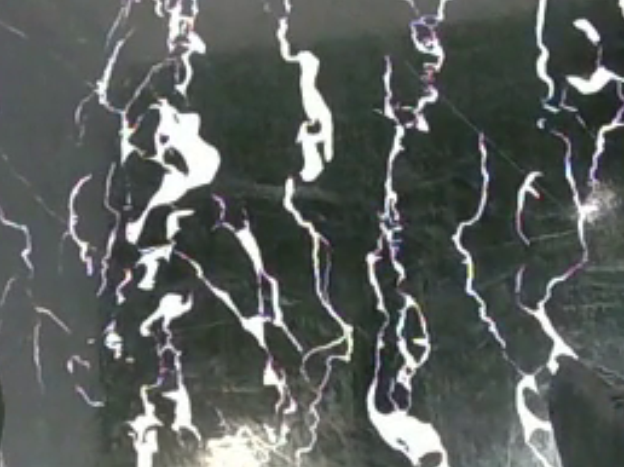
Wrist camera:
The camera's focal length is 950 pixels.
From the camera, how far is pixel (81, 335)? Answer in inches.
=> 14.5 in
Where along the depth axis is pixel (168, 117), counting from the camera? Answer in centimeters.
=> 38.1 cm
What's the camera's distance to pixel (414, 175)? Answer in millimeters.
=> 365 mm
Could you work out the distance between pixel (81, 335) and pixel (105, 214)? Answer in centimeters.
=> 4.9 cm
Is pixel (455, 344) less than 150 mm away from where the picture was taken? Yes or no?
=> No
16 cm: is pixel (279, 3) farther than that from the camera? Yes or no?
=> Yes
